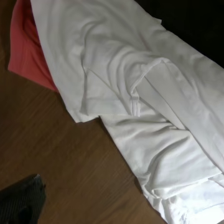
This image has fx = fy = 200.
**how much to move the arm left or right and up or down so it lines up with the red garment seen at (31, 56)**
left by 154 mm, up by 24 mm

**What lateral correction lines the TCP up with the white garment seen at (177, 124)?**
right by 53 mm

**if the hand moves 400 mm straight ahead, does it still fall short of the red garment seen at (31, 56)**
no

